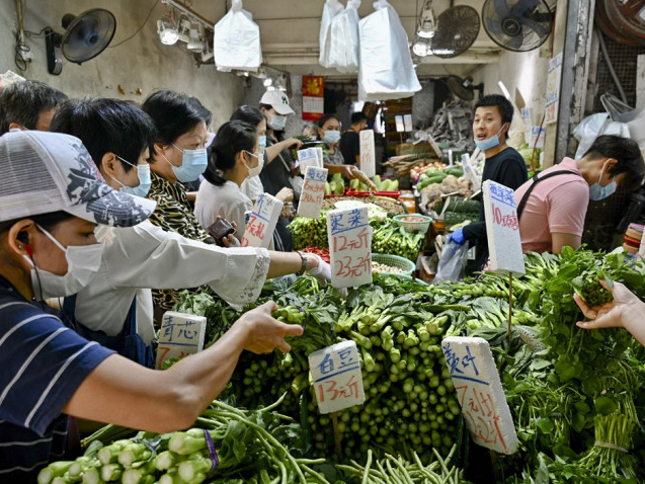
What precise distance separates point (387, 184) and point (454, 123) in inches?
222

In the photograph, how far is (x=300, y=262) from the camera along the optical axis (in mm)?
2211

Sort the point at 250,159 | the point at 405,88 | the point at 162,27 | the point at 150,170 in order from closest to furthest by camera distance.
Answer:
the point at 150,170 → the point at 250,159 → the point at 405,88 → the point at 162,27

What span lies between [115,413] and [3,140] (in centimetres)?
69

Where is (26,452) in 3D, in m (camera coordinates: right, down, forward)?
(-0.75, 0.54, 1.11)

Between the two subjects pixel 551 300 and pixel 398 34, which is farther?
pixel 398 34

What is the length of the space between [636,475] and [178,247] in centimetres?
176

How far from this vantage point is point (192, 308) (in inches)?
79.7

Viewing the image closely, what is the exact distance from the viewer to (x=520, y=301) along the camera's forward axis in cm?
222

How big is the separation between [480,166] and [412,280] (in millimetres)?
5823

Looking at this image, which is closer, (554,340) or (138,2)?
(554,340)

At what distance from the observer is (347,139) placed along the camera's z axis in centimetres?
913

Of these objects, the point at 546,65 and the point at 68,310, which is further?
the point at 546,65

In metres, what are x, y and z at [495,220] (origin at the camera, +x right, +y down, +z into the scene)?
(0.68, -0.09, 1.74)

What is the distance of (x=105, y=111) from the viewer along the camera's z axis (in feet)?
5.71

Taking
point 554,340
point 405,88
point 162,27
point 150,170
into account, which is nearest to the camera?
point 554,340

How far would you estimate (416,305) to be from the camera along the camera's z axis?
6.68ft

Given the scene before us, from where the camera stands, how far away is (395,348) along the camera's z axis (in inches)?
71.3

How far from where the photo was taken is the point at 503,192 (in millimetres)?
1827

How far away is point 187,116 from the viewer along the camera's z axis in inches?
103

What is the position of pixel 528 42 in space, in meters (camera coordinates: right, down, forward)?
(2.55, -2.49, 5.51)

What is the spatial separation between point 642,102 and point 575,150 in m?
0.75

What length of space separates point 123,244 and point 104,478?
0.83 m
